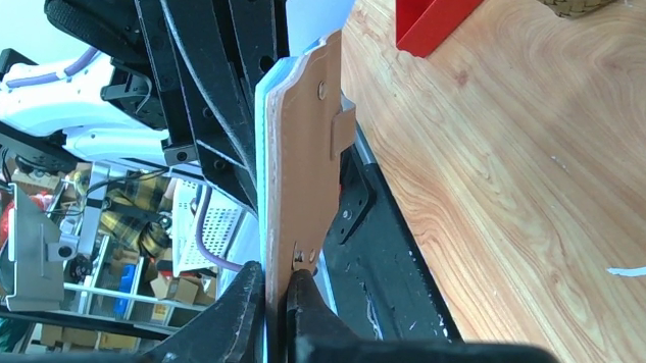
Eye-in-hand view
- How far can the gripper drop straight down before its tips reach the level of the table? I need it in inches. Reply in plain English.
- I'd estimate 6.4 inches.
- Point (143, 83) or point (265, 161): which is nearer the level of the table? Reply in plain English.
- Point (265, 161) is lower.
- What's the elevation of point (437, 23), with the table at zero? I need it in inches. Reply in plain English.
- It's 0.7 inches up.
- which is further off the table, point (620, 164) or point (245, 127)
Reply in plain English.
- It's point (245, 127).
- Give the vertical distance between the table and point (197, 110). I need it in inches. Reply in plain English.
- Its height is 7.7 inches.
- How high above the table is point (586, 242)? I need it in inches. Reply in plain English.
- It's 0.0 inches up.
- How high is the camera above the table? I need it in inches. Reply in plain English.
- It's 8.3 inches up.
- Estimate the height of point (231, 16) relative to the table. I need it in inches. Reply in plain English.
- It's 7.6 inches up.
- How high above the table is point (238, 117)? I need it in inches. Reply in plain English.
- Its height is 7.1 inches.
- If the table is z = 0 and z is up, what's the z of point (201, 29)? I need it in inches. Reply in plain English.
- It's 8.1 inches up.
